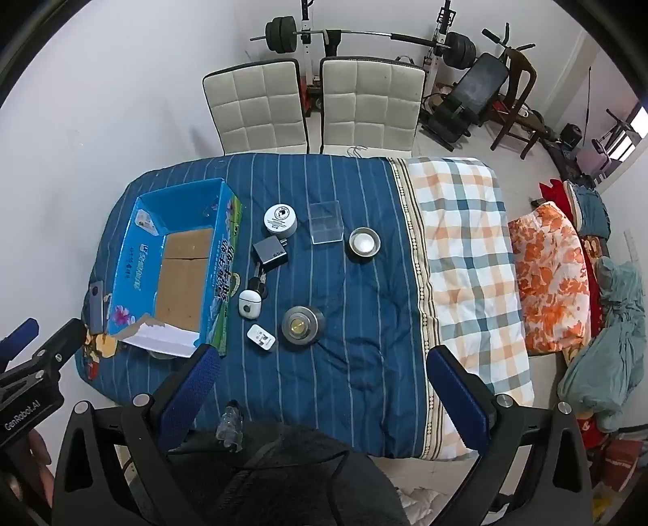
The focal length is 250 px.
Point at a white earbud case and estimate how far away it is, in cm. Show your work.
Position in the image: (249, 303)
Opposite edges: (250, 289), (250, 319)
Apparent size = 319 - 289 = 30 px
Real size: about 5.8 cm
Depth = focal length * real size / apparent size = 250 * 5.8 / 30 = 48.3 cm
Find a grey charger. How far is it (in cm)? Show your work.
Position in the image: (269, 253)
Opposite edges: (267, 237), (276, 267)
Apparent size = sqrt((276 - 267)^2 + (267 - 237)^2) = 31 px
Real size: about 6.5 cm
Depth = focal length * real size / apparent size = 250 * 6.5 / 31 = 52.4 cm
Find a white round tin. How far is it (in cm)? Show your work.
Position in the image: (279, 218)
Opposite edges: (267, 229), (294, 212)
Apparent size = sqrt((294 - 267)^2 + (229 - 212)^2) = 32 px
Real size: about 6.8 cm
Depth = focal length * real size / apparent size = 250 * 6.8 / 32 = 53.1 cm
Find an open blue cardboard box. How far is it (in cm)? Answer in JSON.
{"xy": [140, 251], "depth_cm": 46.6}
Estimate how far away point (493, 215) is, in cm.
52.7
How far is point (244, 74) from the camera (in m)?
0.707
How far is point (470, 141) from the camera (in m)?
1.576
